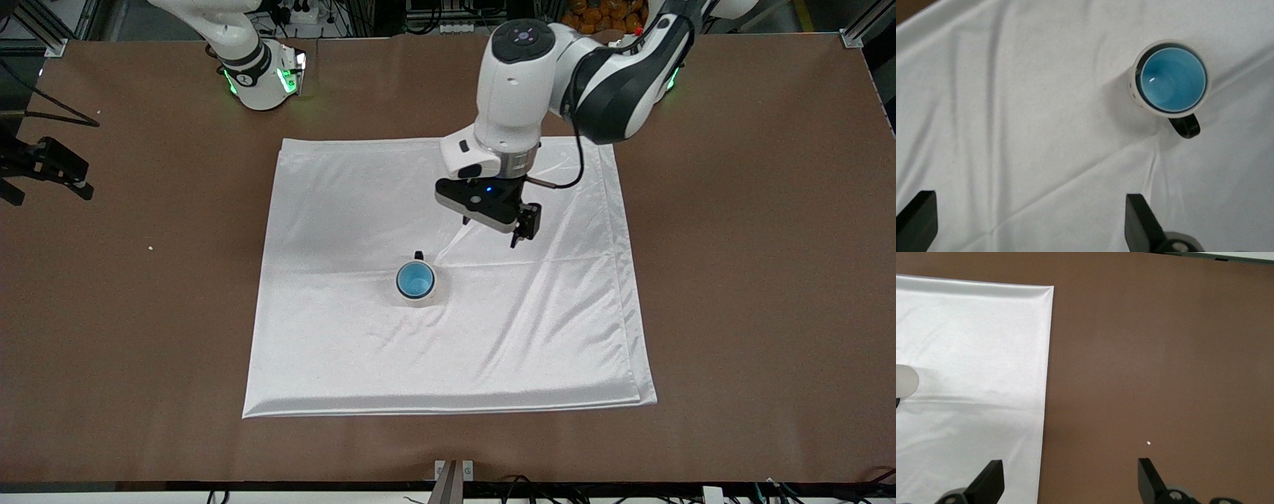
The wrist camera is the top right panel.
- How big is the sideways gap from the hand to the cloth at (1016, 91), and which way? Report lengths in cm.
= left 4.3
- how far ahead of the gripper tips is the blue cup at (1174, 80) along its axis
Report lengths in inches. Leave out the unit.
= 11.4
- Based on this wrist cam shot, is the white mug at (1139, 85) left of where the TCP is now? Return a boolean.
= False
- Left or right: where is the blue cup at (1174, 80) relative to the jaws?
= right
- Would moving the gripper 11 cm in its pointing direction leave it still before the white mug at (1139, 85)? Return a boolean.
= True
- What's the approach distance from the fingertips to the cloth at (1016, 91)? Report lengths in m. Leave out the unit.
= 0.324
